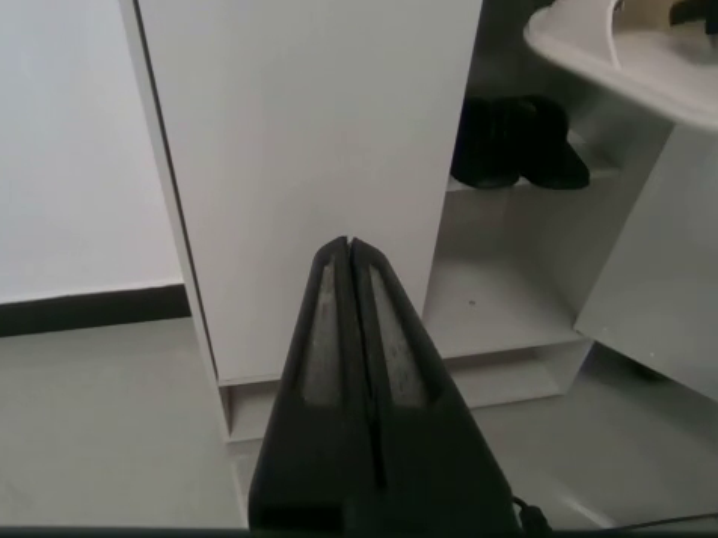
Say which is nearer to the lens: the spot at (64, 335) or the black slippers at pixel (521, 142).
The black slippers at pixel (521, 142).

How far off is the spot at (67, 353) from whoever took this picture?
~85.1 centimeters.

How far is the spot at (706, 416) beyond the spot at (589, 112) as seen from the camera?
~17.1 centimeters.

